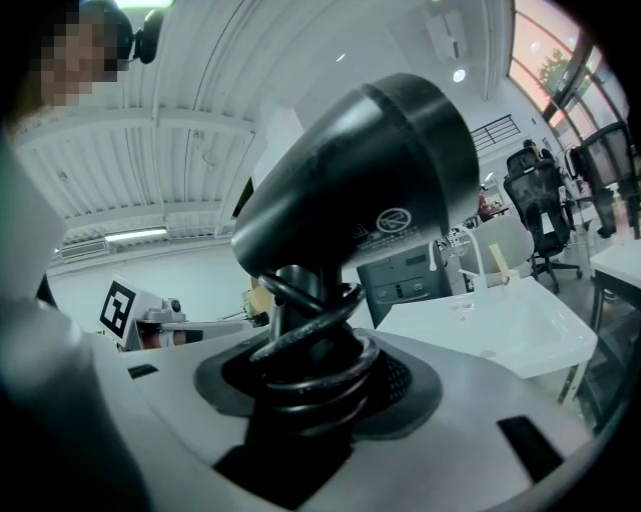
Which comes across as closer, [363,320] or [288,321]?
[288,321]

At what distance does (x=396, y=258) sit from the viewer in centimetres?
89.6

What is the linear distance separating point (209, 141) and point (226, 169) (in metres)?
0.612

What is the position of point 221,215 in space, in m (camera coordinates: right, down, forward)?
(-2.111, -0.816, 2.871)

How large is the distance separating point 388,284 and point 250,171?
2.314m

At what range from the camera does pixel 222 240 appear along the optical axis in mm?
3936

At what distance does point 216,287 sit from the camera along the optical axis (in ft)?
12.203

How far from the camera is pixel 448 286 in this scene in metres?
0.765

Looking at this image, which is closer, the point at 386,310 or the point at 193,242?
the point at 386,310

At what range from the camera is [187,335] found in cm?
12.2

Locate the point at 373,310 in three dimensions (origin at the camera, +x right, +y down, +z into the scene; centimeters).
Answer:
(38.3, 41.5, 102.7)

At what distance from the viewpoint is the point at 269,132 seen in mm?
1126

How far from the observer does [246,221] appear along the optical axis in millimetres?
97

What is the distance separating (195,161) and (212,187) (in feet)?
2.284

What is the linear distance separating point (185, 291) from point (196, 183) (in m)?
2.931

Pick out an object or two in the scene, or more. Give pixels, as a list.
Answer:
- cord (309, 349)

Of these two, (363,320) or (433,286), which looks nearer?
(433,286)

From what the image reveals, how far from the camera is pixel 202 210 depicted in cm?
252.9
